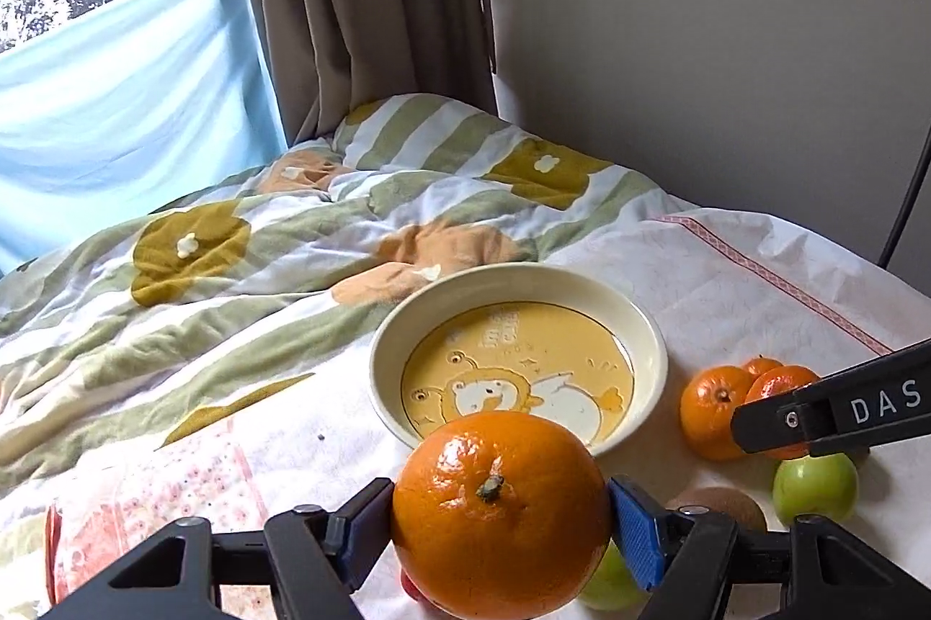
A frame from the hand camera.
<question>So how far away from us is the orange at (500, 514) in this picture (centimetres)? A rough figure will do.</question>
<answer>The depth of the orange at (500, 514) is 12cm.</answer>
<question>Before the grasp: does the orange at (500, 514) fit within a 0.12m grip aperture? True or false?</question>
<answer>true</answer>
